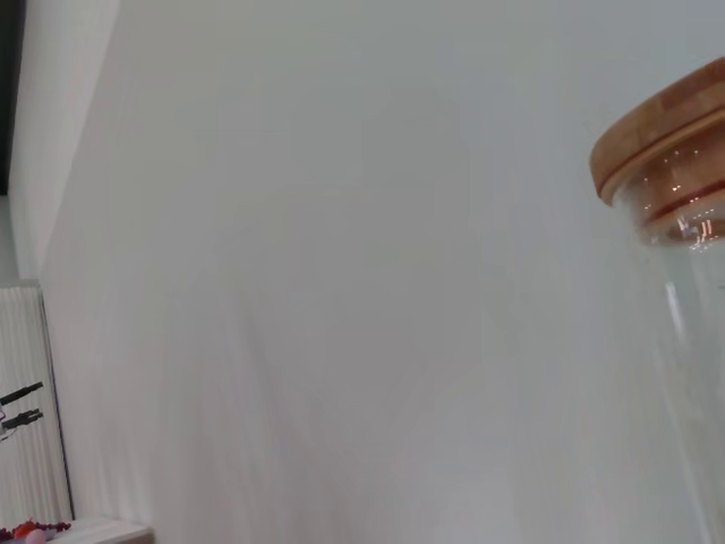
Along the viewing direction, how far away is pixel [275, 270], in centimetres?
102.1
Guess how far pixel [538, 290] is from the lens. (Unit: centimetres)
58.6
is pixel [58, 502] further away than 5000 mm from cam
No.
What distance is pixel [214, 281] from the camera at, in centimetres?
124.8
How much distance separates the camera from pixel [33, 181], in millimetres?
3030
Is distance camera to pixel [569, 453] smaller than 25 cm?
No.
